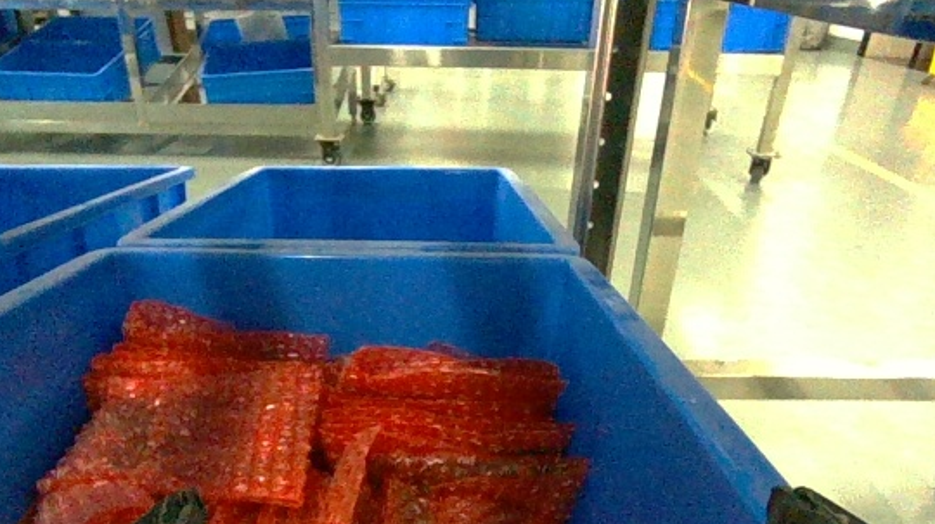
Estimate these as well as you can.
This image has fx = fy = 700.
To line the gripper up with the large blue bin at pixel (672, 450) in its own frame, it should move 8.7 cm right and 9.4 cm down.
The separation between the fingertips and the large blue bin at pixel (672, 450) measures 19.0 cm.
